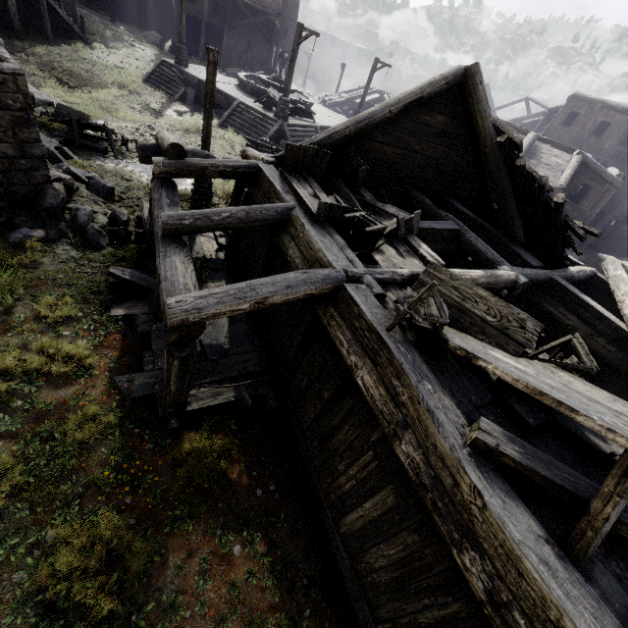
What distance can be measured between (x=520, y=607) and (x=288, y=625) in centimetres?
309

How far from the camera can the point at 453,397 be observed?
12.3ft

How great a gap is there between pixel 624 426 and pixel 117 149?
56.1 feet

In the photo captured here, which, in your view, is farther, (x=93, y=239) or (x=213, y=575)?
(x=93, y=239)

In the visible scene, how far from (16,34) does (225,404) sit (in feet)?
100

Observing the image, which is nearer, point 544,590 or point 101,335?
point 544,590

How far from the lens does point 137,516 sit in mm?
4516

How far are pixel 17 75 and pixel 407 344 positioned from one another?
31.1 feet

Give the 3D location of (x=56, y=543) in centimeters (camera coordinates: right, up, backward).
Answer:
(-327, -291, -399)

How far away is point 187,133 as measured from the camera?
17469 mm

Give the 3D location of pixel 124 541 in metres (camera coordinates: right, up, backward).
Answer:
(-2.47, -2.96, -4.09)

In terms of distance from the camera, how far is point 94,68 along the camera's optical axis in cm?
2102

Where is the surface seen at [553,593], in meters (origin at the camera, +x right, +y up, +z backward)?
(1.84, -2.15, -2.41)

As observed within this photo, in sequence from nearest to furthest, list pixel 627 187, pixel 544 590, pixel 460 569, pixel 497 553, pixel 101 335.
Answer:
pixel 544 590, pixel 497 553, pixel 460 569, pixel 101 335, pixel 627 187

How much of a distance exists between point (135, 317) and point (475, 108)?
9731 millimetres

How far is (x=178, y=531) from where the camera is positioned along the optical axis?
4578 millimetres

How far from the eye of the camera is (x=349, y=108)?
39.8 meters

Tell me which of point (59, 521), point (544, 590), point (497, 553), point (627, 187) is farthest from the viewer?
point (627, 187)

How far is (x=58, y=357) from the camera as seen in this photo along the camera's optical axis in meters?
5.61

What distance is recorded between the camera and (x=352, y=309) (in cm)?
442

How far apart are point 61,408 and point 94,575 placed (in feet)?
8.13

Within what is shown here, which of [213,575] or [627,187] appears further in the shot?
[627,187]

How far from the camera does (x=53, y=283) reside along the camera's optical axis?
6965mm
